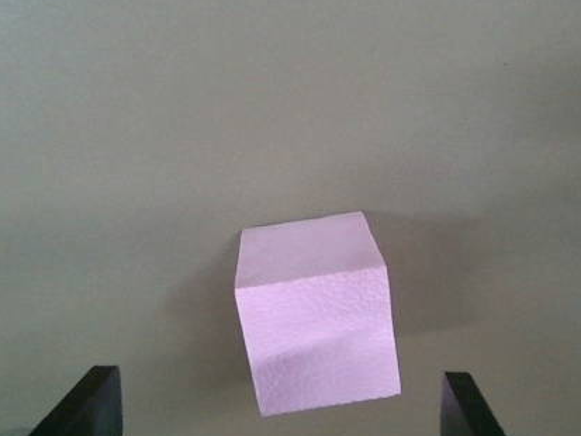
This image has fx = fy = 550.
the depth at point (139, 267)? Give it in centimeters. 27.8 centimeters.
Compared with point (424, 79), is point (514, 366) closer to the camera? No.
From where this photo was taken, how far away is point (566, 182)? Give it in centimeters. 26.6 centimeters.
Say the depth of point (398, 263). Give it in centimeters. 27.9 centimeters.
distance camera point (20, 211)
Give it in centimeters. 26.7 centimeters.
What's the distance from my viewpoint to point (356, 199)? Give it in centimeters. 26.7 centimeters.
